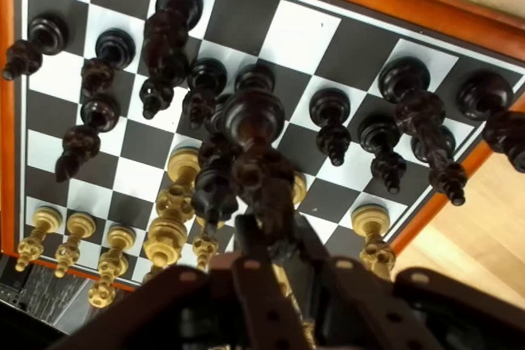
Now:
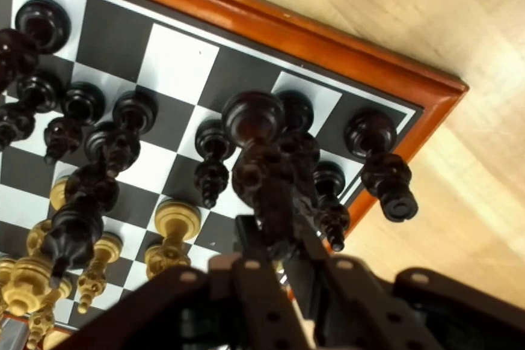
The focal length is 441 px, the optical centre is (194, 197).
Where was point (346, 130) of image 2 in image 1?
[459, 93]
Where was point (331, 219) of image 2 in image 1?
[449, 177]
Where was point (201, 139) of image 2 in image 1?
[316, 108]
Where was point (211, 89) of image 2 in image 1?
[329, 58]
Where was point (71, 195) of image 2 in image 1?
[207, 158]
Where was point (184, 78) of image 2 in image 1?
[303, 49]
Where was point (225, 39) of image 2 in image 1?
[348, 11]
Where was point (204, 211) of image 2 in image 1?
[310, 178]
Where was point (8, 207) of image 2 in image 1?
[124, 178]
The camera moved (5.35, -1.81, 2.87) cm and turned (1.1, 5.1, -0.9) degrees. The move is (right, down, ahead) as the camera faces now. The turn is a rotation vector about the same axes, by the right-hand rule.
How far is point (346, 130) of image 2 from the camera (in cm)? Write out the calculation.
In image 1: (459, 93)
Lens distortion: small
Without the rotation = (459, 93) rotated by (-1.1, -5.1, 0.9) degrees = (409, 110)
Disparity in x = 409 − 346 = 63 px
Pixels from centre = 409 − 194 = 215 px
Depth = (focal length × move right − pixels from centre × move ahead) / disparity = (441 × 5.35 − 215 × 2.87) / 63 = (2359.35 − 617.05) / 63 = 1742.3 / 63 = 27.7 cm
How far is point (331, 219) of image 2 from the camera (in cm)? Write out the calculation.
In image 1: (449, 177)
Lens distortion: small
Without the rotation = (449, 177) rotated by (-1.1, -5.1, 0.9) degrees = (399, 190)
Disparity in x = 399 − 331 = 68 px
Pixels from centre = 399 − 194 = 205 px
Depth = (focal length × move right − pixels from centre × move ahead) / disparity = (441 × 5.35 − 205 × 2.87) / 68 = (2359.35 − 588.35) / 68 = 1771 / 68 = 26.0 cm
